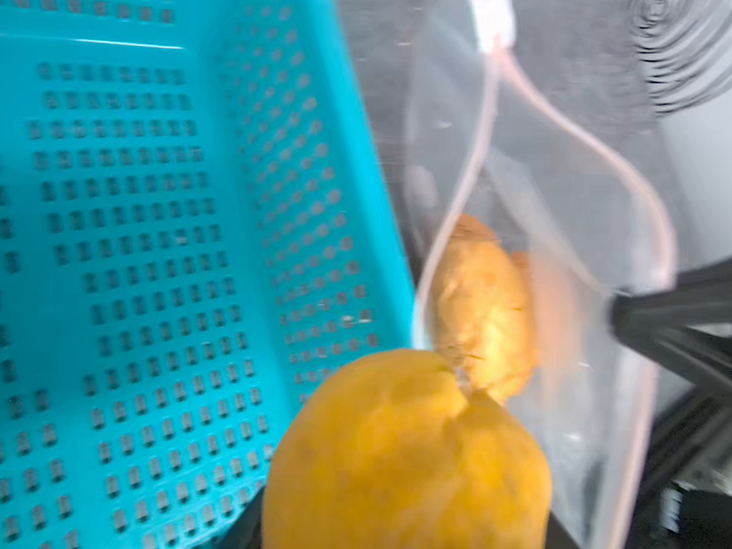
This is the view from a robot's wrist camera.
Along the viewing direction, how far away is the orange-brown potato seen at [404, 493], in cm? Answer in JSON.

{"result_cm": 6.5}

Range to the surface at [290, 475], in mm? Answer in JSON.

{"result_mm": 71}

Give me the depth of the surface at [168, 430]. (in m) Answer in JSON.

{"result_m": 0.219}

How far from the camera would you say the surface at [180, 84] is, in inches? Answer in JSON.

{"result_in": 9.9}

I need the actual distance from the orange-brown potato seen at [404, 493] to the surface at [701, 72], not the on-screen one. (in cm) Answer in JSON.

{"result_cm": 74.8}

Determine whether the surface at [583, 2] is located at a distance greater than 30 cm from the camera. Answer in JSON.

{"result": true}

